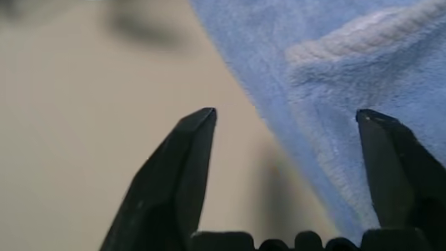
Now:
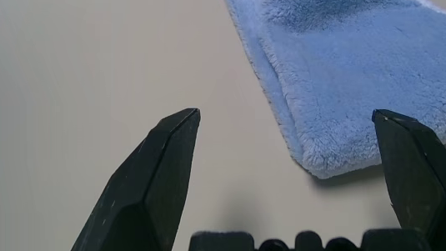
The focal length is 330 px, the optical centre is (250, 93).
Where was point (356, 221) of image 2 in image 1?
out of view
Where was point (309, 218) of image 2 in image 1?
out of view
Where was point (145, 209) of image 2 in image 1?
on the gripper
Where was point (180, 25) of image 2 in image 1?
hidden
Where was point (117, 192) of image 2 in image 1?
on the gripper
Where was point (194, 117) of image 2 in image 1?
on the gripper
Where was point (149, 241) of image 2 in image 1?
on the gripper
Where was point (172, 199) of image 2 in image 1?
on the gripper
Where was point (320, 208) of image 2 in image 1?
out of view
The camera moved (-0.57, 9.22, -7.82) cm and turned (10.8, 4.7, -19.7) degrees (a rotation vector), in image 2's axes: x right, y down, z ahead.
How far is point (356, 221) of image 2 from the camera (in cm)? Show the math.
Same point in image 1: out of view, so can't triangulate
Depth ~ 14.7 cm
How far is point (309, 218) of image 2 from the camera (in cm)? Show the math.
Same point in image 1: out of view, so can't triangulate
Depth ~ 14.6 cm
